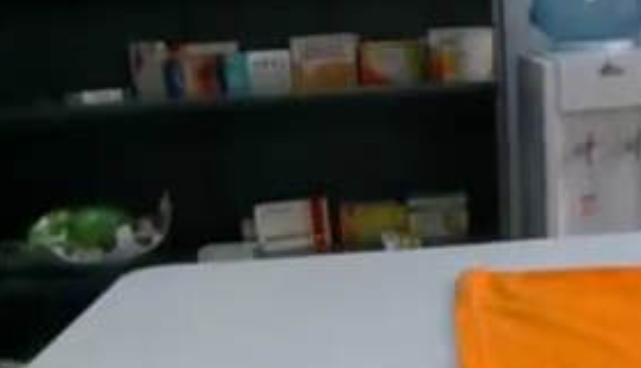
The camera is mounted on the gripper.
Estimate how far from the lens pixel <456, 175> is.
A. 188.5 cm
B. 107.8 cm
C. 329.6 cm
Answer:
A
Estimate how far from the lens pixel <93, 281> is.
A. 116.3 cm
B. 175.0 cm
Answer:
B
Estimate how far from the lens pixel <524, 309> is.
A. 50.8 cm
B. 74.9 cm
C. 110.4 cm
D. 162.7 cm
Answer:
A
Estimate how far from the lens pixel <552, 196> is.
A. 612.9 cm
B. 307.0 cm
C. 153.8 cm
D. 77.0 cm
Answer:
C
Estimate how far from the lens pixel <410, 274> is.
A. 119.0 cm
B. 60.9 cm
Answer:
B
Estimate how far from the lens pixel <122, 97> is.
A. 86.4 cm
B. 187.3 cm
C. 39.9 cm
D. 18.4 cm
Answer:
B
